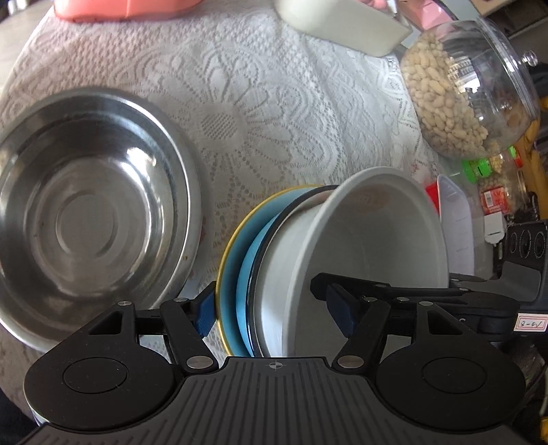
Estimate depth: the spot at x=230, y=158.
228 mm

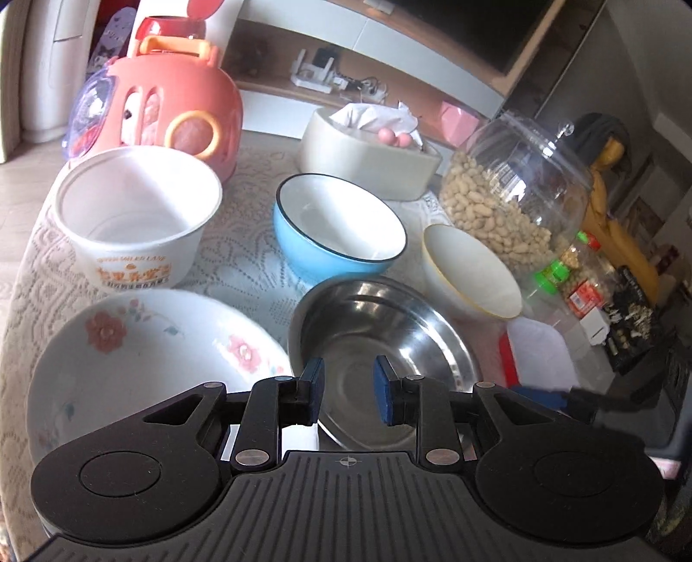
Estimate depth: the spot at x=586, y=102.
1743 mm

